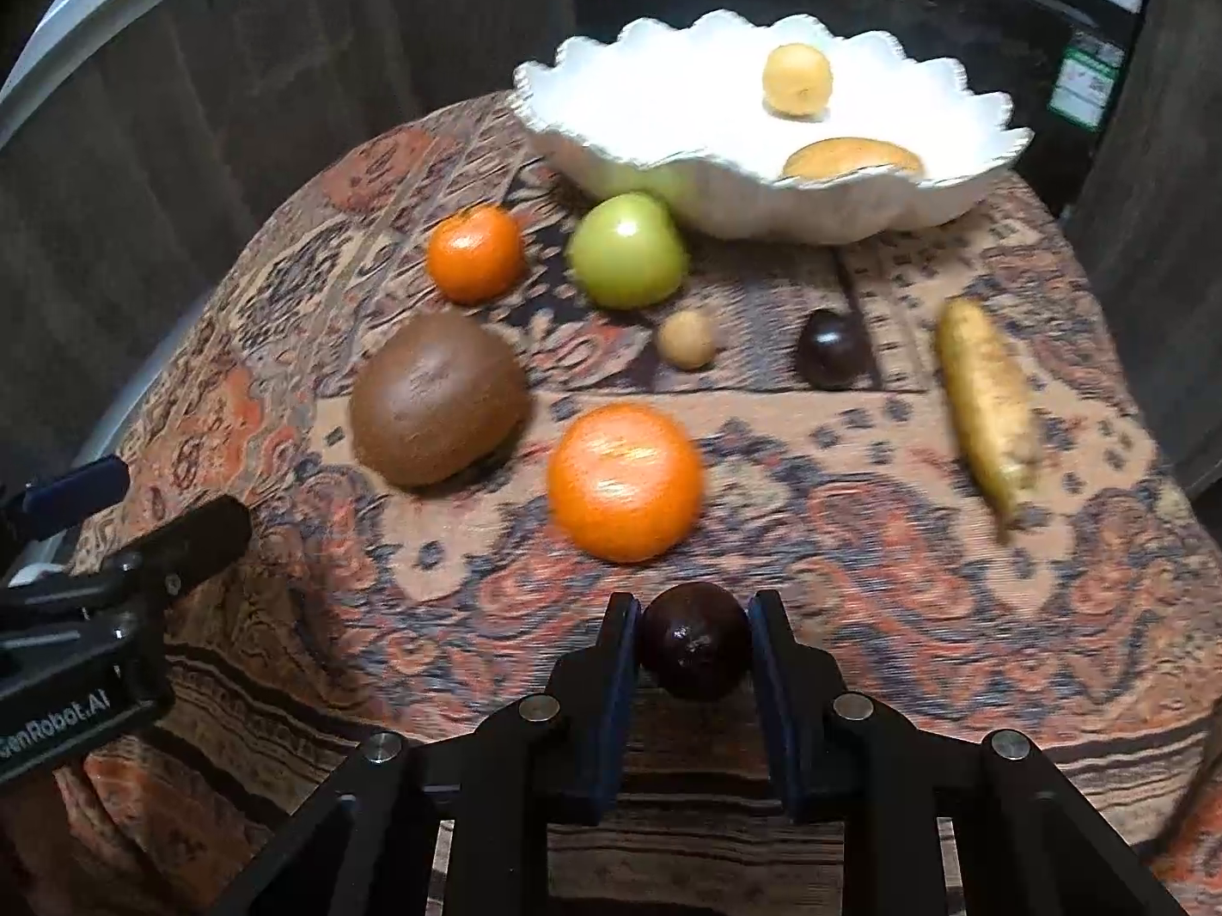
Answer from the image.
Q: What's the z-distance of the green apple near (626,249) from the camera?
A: 0.187 metres
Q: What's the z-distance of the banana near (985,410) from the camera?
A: 0.159 metres
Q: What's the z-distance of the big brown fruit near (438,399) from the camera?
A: 0.146 metres
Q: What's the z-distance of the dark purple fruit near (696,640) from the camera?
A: 0.104 metres
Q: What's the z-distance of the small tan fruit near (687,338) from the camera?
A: 0.187 metres
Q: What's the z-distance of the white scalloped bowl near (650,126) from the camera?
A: 0.288 metres
